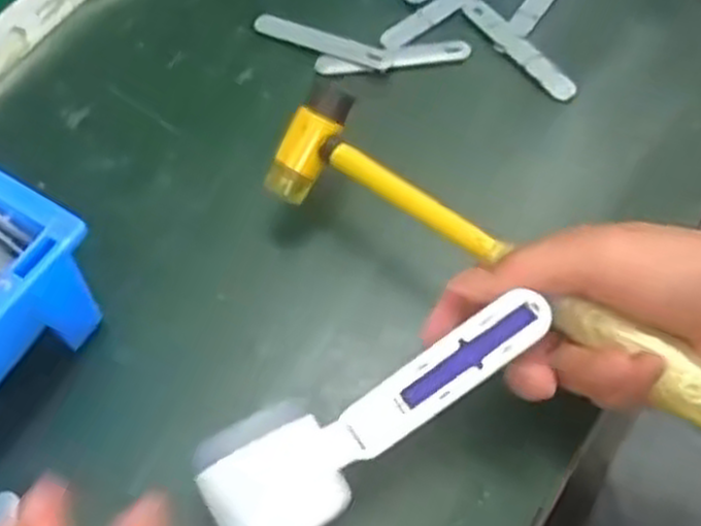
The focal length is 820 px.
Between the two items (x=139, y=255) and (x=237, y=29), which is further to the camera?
(x=237, y=29)

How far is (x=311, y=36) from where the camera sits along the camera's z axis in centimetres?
52.2

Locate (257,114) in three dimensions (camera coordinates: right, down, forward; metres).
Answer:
(-0.057, -0.090, 0.497)

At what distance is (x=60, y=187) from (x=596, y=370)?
315 mm

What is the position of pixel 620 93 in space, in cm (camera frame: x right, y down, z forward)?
(16.1, -10.1, 50.5)

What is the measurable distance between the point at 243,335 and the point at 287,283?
0.037 meters

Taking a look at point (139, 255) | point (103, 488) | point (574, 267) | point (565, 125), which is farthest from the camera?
point (565, 125)

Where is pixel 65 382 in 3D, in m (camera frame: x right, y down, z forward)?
(-0.145, 0.061, 0.408)

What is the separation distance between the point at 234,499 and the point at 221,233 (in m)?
0.162

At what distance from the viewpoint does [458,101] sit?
50.3 cm

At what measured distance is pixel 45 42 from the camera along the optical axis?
517 millimetres

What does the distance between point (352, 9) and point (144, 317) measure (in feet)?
0.818

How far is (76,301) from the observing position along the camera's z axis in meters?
0.402

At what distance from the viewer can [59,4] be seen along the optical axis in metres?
0.534

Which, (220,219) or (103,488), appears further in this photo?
(220,219)

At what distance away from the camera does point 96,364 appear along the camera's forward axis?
16.33 inches

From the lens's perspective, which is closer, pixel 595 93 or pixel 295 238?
pixel 295 238

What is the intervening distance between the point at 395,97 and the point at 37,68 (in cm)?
22.5

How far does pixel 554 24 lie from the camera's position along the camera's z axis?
0.524 metres

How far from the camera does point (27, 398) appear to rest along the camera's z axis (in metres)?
0.402

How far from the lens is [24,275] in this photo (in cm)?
35.1

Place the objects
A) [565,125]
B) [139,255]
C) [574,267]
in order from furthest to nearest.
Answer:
[565,125] > [139,255] > [574,267]

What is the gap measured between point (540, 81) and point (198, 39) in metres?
0.215
